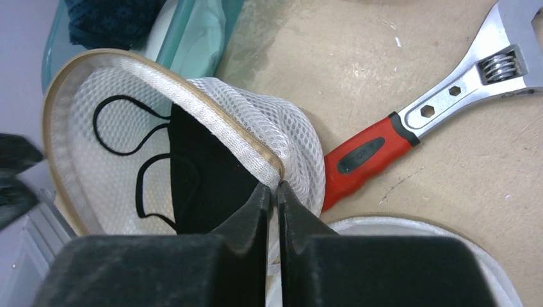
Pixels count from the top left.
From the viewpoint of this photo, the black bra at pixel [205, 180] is 23.5 cm away.
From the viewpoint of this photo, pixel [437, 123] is 19.0 cm away.
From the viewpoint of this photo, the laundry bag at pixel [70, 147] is 17.6 cm away.
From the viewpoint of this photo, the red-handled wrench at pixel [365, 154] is 20.6 cm away.
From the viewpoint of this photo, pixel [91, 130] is 18.5 cm away.
